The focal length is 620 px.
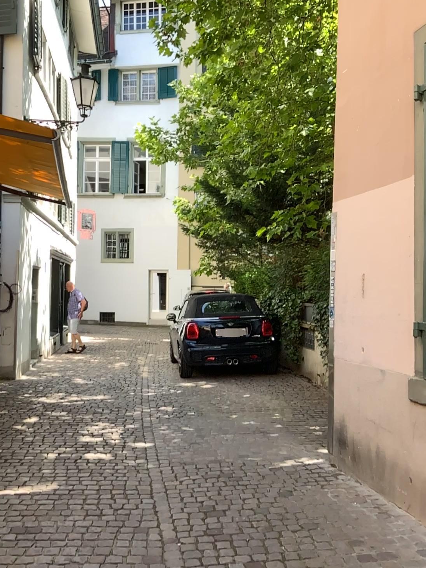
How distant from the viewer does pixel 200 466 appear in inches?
195

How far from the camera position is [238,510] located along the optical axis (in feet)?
13.3

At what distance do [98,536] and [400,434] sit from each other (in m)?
2.01

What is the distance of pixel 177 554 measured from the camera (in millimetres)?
3394

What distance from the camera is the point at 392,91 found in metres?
4.27

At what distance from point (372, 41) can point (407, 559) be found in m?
3.51

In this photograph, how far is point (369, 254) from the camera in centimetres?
461

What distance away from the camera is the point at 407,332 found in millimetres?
4040

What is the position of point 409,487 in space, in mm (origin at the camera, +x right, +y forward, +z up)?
(1250, 3941, -1288)

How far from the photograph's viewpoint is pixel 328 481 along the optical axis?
4612 millimetres

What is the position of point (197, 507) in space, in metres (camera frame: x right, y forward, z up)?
(-0.10, 4.10, -1.47)

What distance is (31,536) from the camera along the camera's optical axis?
3.55 meters

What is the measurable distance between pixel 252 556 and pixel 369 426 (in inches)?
61.7

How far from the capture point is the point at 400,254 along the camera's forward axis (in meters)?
4.12

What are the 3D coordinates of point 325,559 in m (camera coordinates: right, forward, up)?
(0.60, 3.31, -1.47)
